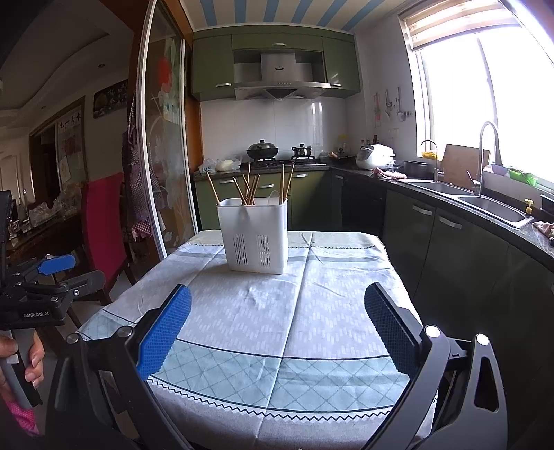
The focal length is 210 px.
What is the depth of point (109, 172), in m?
2.07
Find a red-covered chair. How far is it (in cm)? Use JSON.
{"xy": [104, 225], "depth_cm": 89.7}
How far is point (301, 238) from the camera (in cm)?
62.3
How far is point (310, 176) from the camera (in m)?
1.89
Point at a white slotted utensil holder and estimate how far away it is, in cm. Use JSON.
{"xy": [256, 234], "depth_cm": 42.8}
